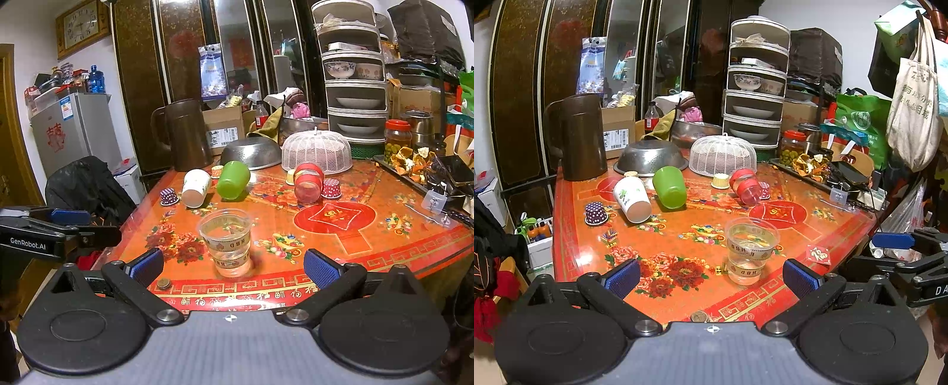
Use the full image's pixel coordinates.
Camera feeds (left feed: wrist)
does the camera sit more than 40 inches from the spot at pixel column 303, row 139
no

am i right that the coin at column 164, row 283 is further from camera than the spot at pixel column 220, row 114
no

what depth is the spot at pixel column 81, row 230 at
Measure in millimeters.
I'd estimate 146 millimeters.

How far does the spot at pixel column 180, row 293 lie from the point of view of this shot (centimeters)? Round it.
Looks like 29 centimeters.

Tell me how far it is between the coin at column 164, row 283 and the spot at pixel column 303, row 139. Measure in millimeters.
Close to 518 millimeters.

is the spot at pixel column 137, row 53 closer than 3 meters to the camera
yes

